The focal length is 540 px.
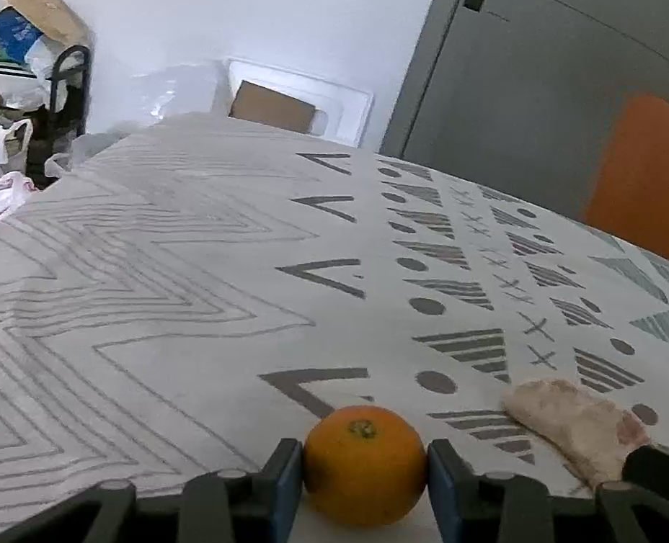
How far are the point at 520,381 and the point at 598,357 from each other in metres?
0.064

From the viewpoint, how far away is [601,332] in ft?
0.959

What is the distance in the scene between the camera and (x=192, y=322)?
0.712 ft

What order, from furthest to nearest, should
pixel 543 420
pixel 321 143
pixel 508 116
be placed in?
pixel 508 116 > pixel 321 143 > pixel 543 420

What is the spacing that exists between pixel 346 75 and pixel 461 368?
4.926 ft

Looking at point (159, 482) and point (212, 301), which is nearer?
point (159, 482)

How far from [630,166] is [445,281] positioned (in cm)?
52.1

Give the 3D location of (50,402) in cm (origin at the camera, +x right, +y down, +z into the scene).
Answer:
(-9.8, 4.2, 16.2)

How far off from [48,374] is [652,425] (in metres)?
0.287

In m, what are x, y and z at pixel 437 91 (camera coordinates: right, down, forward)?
(0.313, -0.565, 1.586)

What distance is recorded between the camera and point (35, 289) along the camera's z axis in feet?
0.676

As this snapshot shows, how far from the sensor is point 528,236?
40.5 cm

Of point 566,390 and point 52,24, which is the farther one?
point 52,24

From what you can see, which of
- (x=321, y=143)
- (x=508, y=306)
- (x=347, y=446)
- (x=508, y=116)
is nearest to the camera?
(x=347, y=446)

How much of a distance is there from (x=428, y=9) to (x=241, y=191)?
1.394m

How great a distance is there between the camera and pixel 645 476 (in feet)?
0.504

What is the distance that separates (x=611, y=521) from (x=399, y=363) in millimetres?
158

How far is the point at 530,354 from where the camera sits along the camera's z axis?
10.29 inches

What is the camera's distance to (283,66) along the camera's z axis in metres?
1.589

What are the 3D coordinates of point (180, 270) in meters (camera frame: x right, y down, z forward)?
(-0.073, -0.001, 0.247)

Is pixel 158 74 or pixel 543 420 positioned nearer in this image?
pixel 543 420

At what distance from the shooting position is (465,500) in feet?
0.343

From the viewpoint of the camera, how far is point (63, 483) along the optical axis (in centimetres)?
13.9
